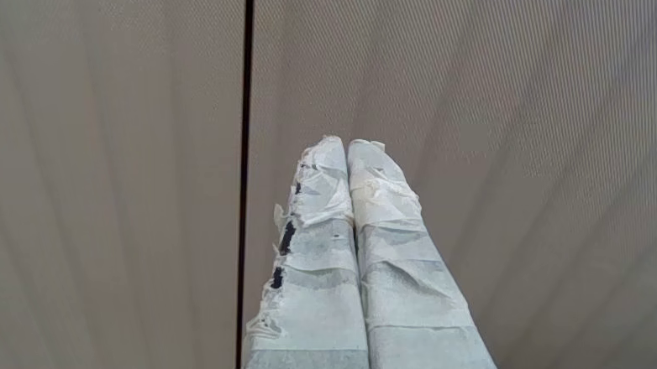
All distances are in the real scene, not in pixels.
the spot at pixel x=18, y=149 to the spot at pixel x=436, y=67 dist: 40 centimetres
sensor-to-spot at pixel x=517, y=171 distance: 55 centimetres
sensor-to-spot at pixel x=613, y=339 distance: 74 centimetres
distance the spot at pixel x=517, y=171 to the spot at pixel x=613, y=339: 35 centimetres
